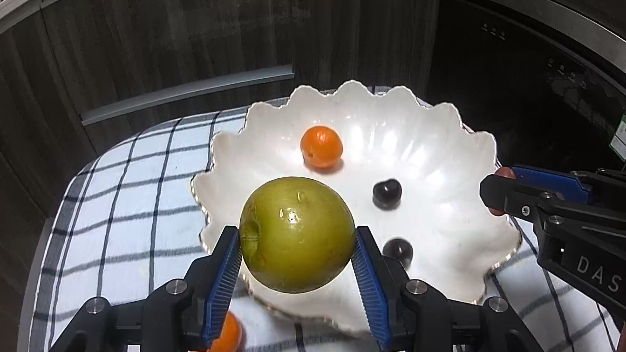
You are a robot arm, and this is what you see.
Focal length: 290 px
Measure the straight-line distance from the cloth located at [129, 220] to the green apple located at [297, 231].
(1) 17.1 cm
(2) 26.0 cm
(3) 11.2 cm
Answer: 2
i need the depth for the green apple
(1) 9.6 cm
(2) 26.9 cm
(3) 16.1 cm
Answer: 1
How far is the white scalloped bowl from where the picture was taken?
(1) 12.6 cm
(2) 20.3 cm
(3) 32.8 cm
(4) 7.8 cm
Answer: 3
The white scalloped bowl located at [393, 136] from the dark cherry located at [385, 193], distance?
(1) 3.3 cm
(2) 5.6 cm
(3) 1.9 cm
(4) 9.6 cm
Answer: 4
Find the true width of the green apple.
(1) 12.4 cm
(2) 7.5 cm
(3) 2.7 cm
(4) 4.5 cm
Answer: 4
